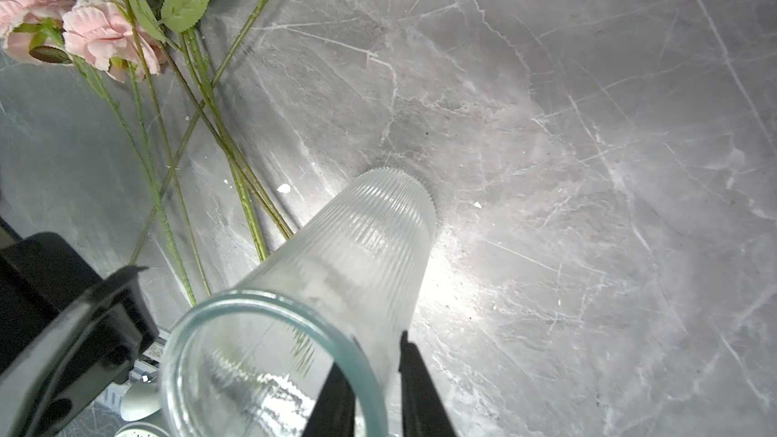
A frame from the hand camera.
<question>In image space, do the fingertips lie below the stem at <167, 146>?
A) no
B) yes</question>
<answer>B)</answer>
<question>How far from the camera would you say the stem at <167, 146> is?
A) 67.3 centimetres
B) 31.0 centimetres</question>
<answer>B)</answer>
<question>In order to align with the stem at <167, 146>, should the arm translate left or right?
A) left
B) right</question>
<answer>A)</answer>
